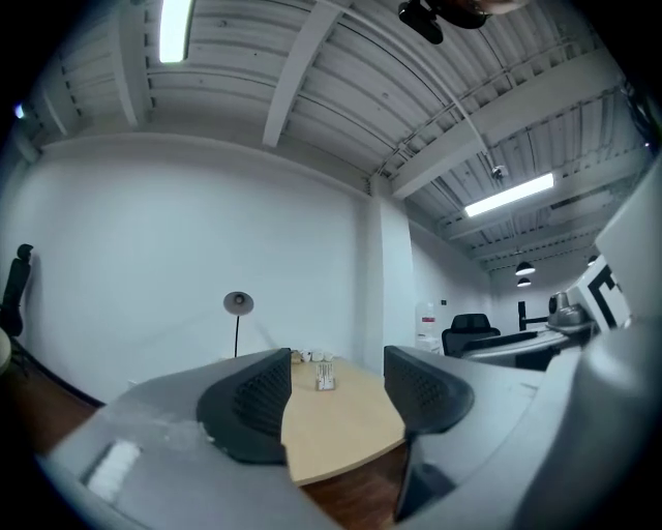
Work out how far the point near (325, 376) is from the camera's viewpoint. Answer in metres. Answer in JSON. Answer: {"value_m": 0.72}
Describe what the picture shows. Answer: A wide-angle view of a white-walled room shows a light wooden table with dark chairs beside it, a lamp near the wall, and a desk area with a black office chair on the right.
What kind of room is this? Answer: It looks like an office with white walls and exposed ceiling beams.
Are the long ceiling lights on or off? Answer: On
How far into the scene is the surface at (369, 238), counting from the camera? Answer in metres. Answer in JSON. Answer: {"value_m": 1.73}
